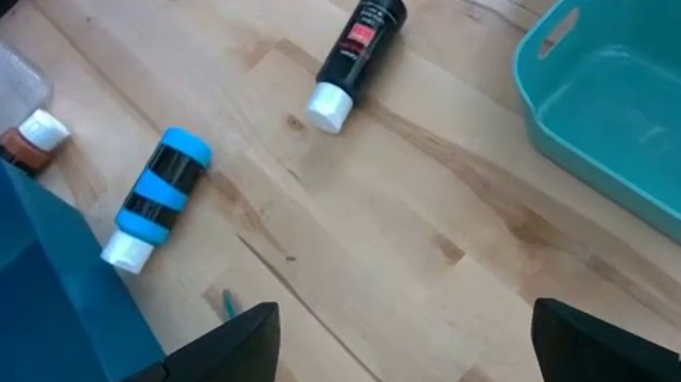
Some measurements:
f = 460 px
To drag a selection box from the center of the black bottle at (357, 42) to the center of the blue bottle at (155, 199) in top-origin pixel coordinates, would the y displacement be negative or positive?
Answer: positive
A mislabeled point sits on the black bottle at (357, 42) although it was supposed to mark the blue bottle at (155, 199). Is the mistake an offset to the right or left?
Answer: right
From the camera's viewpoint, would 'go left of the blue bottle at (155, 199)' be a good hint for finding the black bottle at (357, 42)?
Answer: no
